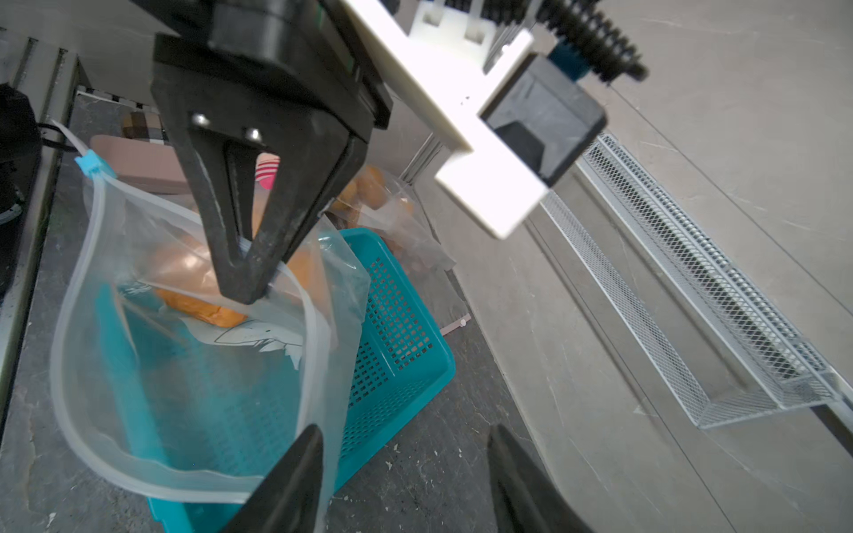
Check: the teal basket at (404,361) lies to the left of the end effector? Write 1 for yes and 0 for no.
1
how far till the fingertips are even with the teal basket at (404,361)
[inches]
roughly 12.1 in
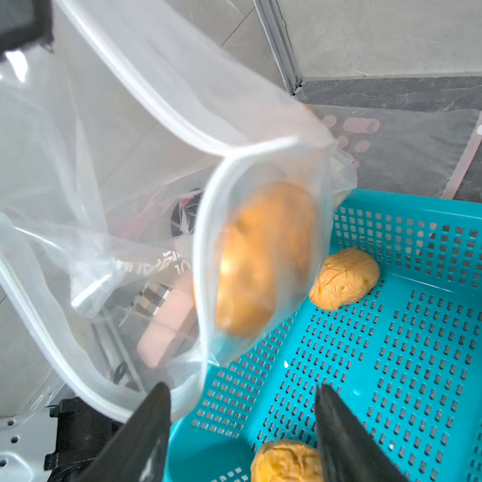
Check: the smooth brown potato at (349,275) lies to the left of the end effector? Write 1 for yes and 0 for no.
0
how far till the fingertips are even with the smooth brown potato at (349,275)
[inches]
roughly 8.3 in
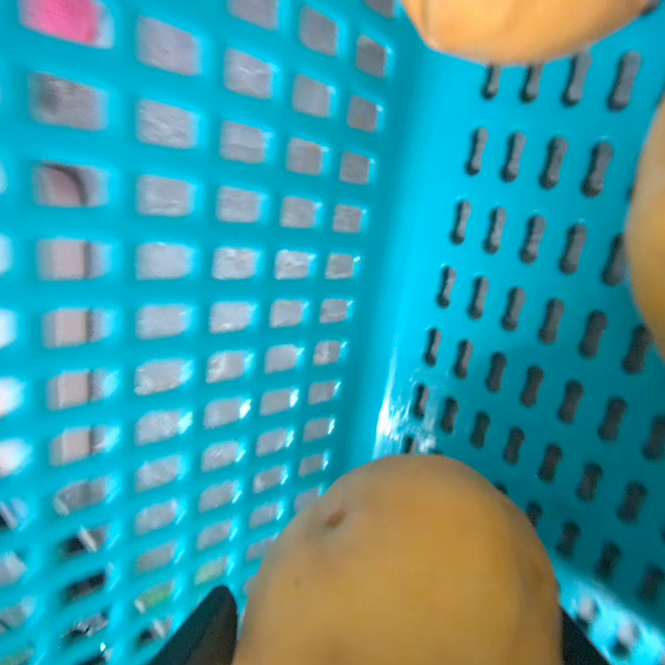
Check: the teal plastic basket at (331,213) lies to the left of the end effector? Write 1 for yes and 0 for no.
1
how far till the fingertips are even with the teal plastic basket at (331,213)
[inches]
roughly 1.8 in
